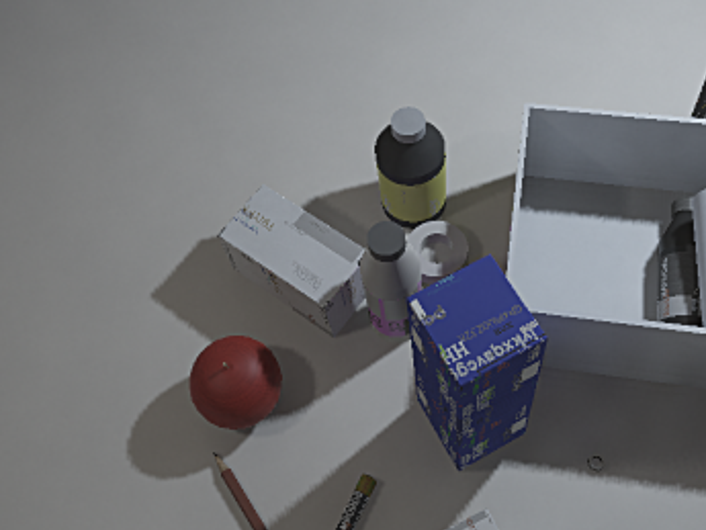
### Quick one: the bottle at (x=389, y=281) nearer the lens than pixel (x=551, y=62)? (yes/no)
yes

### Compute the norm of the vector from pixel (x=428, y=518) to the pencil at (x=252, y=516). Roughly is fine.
~15cm

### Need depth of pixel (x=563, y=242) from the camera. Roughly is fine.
~87cm

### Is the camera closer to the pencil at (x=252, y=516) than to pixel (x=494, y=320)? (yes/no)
no

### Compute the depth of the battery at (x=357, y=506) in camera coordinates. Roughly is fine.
~78cm

